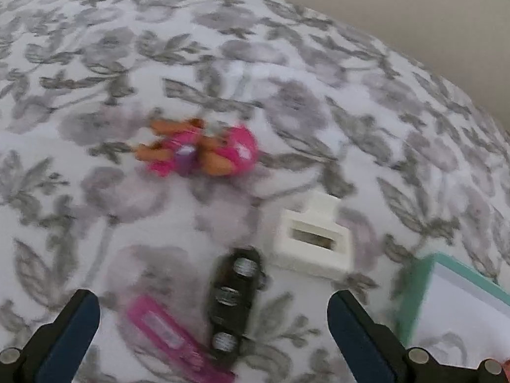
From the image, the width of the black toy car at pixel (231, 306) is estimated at 1.0 inches.
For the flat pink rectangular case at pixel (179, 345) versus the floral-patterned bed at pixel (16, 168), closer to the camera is the flat pink rectangular case.
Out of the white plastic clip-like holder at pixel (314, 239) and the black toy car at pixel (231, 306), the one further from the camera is the white plastic clip-like holder.
